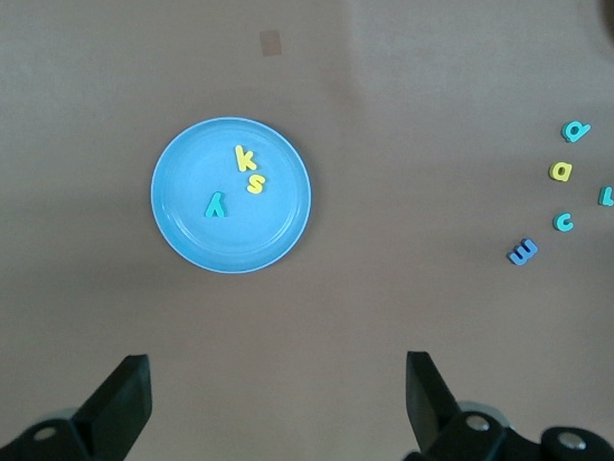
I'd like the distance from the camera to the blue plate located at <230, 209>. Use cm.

56.1

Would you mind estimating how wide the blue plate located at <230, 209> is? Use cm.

19.7

